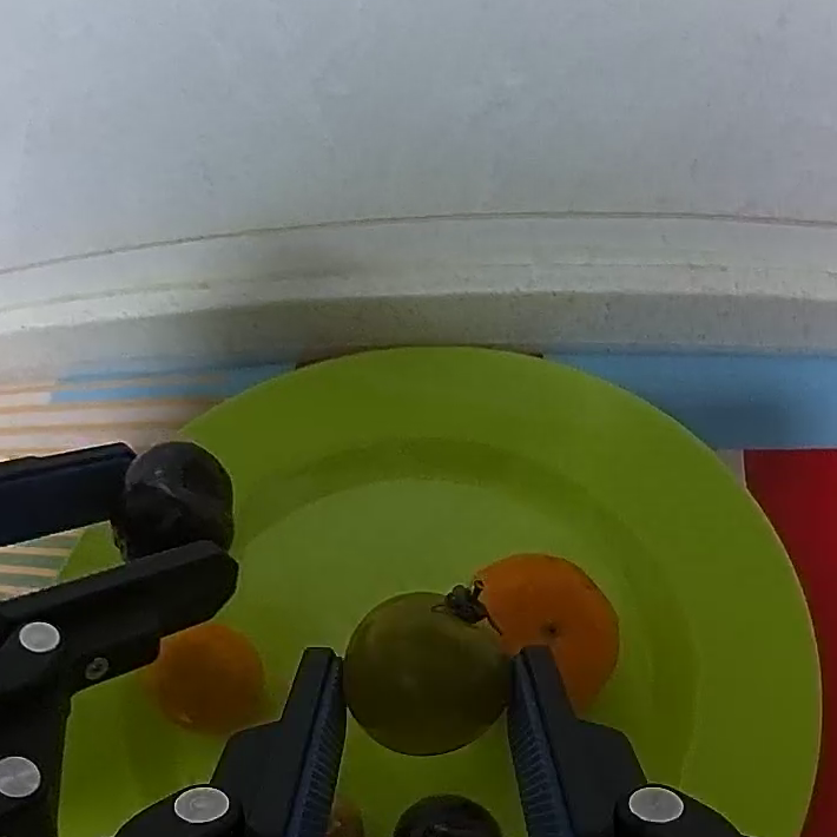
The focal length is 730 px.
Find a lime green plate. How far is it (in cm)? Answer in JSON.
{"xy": [404, 467], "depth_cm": 22.9}
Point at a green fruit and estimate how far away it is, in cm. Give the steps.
Location: (424, 664)
Edge pixels: (391, 599), (455, 749)
Apparent span = √((455 − 391)² + (749 − 599)²) = 163 px
Actual span ≈ 2.7 cm
Depth = focal length × actual span / apparent span = 730 × 2.7 / 163 = 12.1 cm
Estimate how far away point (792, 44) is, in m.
0.155
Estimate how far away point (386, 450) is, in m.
0.231
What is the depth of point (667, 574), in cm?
18.9
